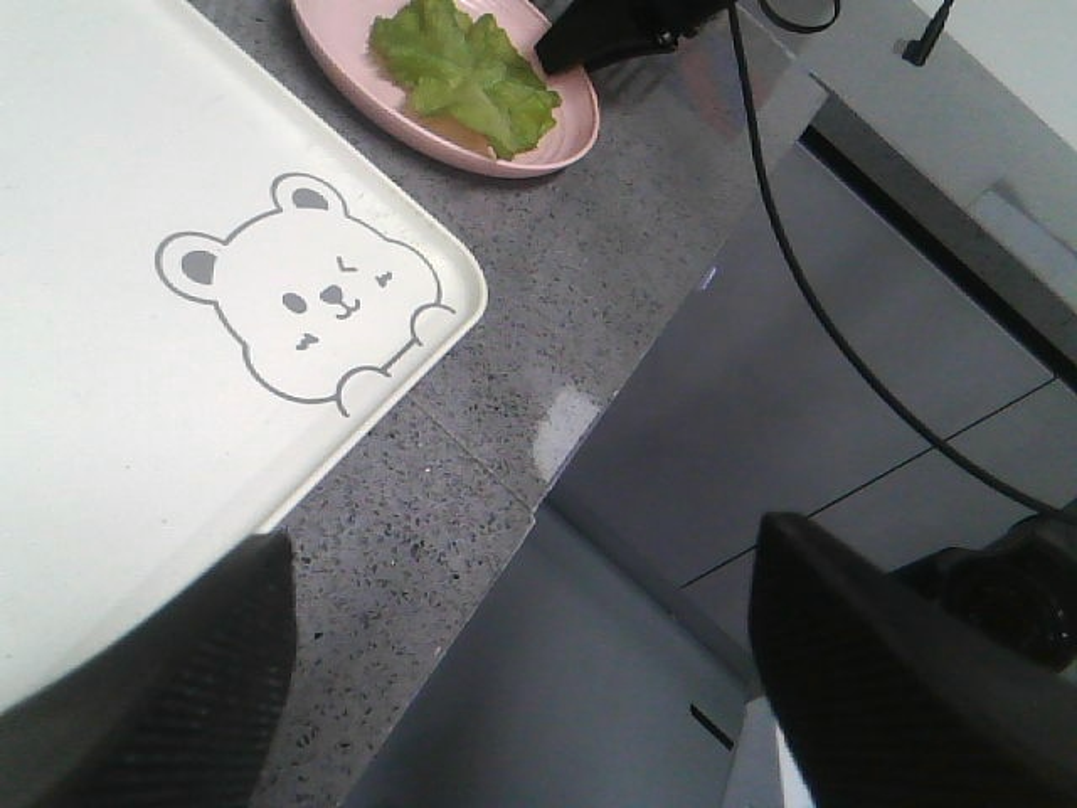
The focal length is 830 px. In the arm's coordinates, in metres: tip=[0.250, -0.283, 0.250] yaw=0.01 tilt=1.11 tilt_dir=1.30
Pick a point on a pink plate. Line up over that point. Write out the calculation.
Pink plate: at (334, 26)
Going straight down, the gripper lands at: (208, 799)
Error right in the picture ≈ -0.018 m (as if seen from straight overhead; perspective puts the point's pixel right of the landing spot)
Error up in the picture ≈ 0.382 m
Picture right, in the arm's axes = (cos(yaw), sin(yaw)) = (cos(0.01), sin(0.01)) = (1.000, 0.010)
Picture up, in the arm's axes = (-sin(yaw), cos(yaw)) = (-0.010, 1.000)
Move = error right * picture right + error up * picture up = -0.018 * (1.000, 0.010) + 0.382 * (-0.010, 1.000) = (-0.022, 0.382) m
New position = tip + move = (0.250, -0.283) + (-0.022, 0.382) = (0.228, 0.099) m
Distance to move = sqrt((-0.022)^2 + 0.382^2) = 0.383 m
Lined up to begin with (within 0.02 m)? 0.383 >= 0.02, so no
